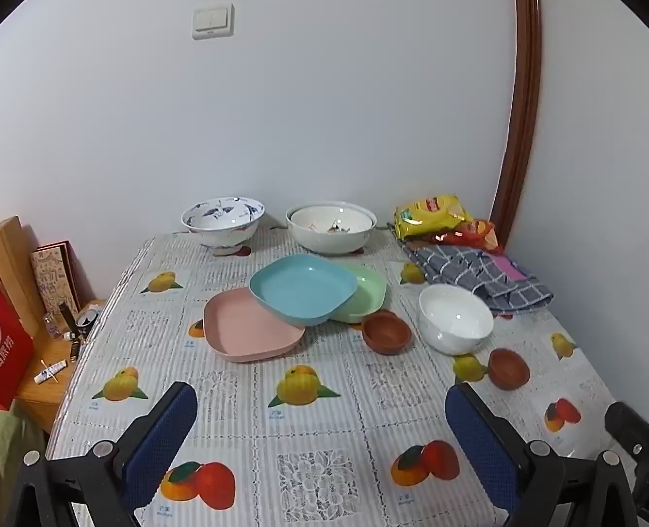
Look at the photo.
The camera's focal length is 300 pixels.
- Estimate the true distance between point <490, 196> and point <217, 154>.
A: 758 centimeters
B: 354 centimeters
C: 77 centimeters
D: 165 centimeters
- C
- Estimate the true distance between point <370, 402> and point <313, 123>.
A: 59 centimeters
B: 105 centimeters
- A
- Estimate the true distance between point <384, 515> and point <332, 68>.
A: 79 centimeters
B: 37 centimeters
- A
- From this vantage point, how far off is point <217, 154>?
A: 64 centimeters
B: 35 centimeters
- A
